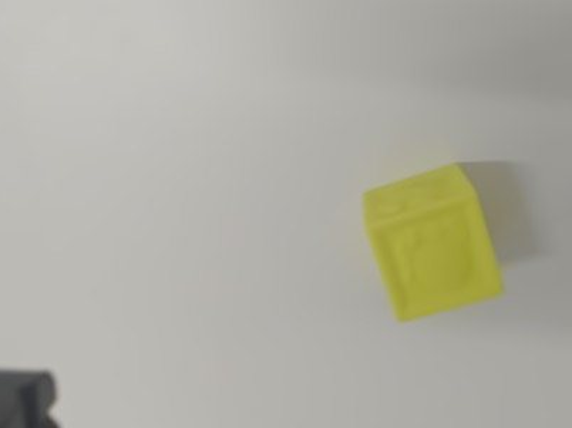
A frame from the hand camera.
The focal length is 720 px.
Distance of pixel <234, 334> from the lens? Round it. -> 42 cm.
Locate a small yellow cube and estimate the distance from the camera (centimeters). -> <430, 243>, 34 cm
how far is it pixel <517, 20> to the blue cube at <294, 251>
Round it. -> I don't see any blue cube in this image.
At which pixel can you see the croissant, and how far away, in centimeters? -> There isn't a croissant in this view.
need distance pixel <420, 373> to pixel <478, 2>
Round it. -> 21 cm.
